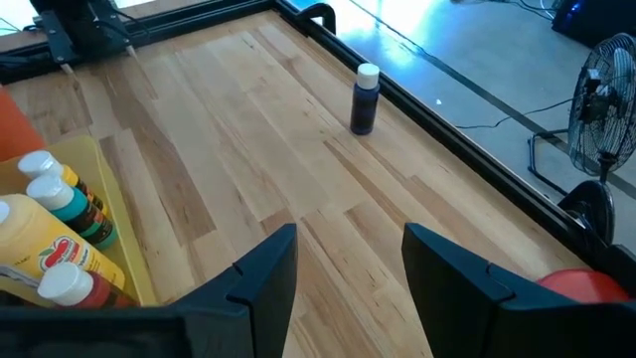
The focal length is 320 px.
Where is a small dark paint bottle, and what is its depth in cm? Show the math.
Pixel: (368, 88)
Endpoints: (353, 98), (377, 100)
Size in pixels = √((377 - 353)² + (100 - 98)²) = 24 px
Actual size ≈ 3.1 cm
Distance from the camera = focal length × actual size / size in pixels = 320 × 3.1 / 24 = 41.3 cm
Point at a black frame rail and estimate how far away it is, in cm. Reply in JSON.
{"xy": [27, 63], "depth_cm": 53.9}
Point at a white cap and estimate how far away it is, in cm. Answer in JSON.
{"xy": [65, 287], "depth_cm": 23.0}
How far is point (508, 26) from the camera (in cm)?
240.1
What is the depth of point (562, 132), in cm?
169.5
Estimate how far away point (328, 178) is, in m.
0.42
